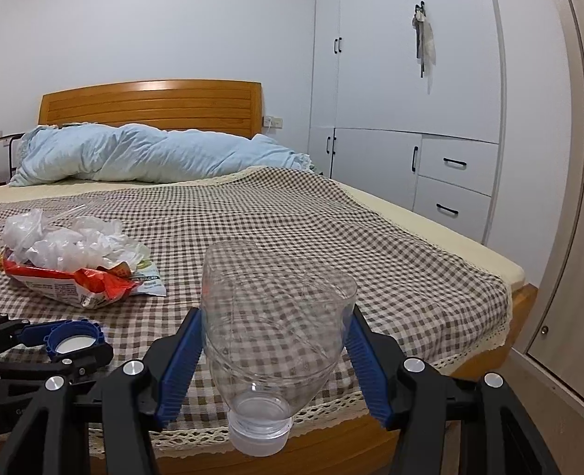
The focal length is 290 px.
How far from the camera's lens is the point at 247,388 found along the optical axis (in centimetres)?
10.0

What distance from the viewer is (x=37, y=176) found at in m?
0.93

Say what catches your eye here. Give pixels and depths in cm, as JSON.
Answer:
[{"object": "cut plastic bottle", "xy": [276, 329], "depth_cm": 9.9}, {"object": "quilt", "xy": [156, 153], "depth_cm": 91.9}, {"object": "headboard", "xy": [151, 106], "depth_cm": 173.8}, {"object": "wardrobe", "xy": [406, 83], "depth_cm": 120.6}]

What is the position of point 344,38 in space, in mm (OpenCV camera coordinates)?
(388, -1386, 1635)

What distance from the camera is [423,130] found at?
117.3 centimetres

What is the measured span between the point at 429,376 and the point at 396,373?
11 mm

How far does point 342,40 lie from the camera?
166.8cm

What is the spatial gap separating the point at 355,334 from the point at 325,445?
0.23 meters

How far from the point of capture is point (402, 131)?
4.312ft

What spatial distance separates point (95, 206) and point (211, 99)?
5.225ft

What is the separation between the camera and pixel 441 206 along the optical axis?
1.14m

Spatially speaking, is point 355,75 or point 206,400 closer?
point 206,400

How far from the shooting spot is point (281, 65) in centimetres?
204.1

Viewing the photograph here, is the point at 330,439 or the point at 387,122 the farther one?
the point at 387,122

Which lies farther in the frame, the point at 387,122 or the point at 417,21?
the point at 387,122

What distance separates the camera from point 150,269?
1.116 ft

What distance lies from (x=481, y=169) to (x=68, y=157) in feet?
5.65

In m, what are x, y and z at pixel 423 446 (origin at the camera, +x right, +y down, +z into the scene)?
(0.030, 0.046, 0.046)
